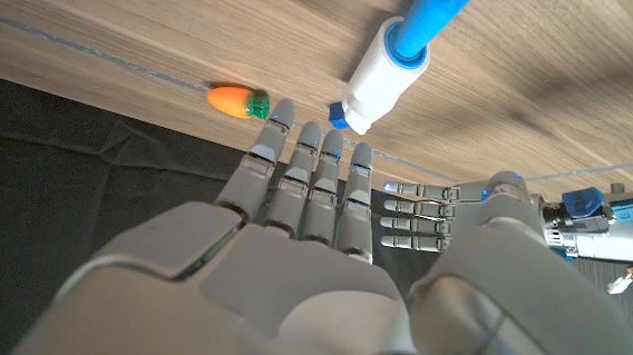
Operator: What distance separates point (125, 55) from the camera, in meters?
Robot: 0.331m
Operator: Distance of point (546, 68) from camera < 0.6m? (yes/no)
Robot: yes
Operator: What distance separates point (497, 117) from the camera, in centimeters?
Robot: 32.4cm
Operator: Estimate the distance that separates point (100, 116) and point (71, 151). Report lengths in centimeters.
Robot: 8.6cm
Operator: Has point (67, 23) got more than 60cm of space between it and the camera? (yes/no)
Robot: no
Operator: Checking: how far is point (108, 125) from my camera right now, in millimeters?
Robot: 542mm
